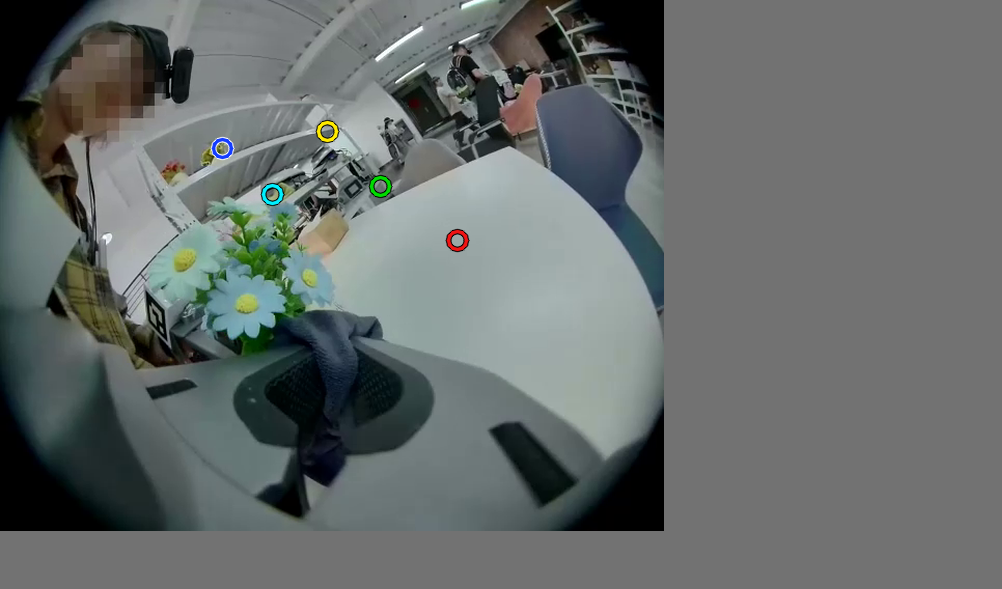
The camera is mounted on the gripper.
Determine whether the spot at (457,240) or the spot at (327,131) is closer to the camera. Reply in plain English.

That's the spot at (457,240).

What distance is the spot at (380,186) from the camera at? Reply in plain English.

1998 mm or so.

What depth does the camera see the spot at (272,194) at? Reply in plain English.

It's roughly 1074 mm from the lens.

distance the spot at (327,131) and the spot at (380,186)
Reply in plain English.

981 mm or so.

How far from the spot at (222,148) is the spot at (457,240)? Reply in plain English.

About 1196 mm apart.

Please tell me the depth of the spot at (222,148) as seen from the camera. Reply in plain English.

About 706 mm from the camera.

